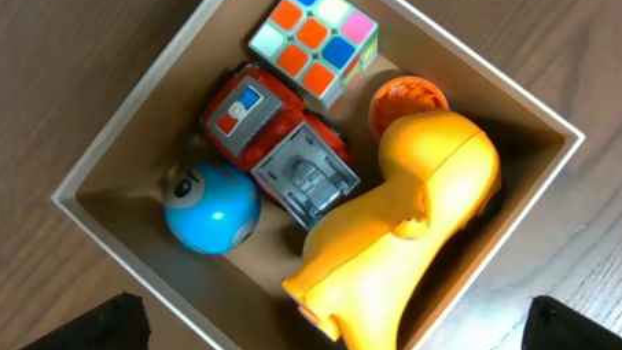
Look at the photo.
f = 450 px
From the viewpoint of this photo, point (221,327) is 222 millimeters away.
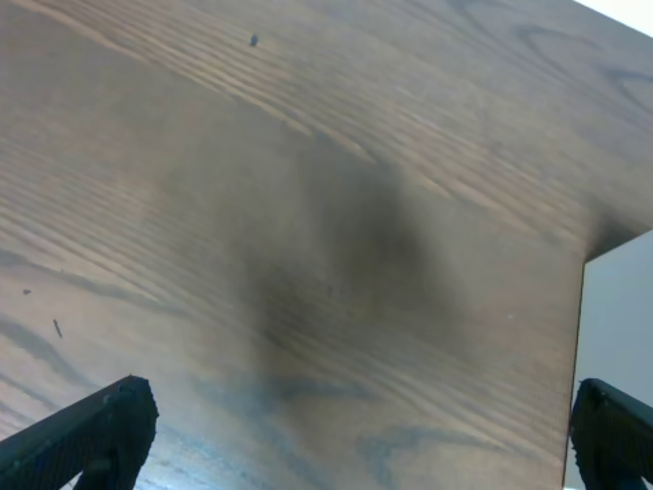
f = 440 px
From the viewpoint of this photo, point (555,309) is 358 millimeters away.
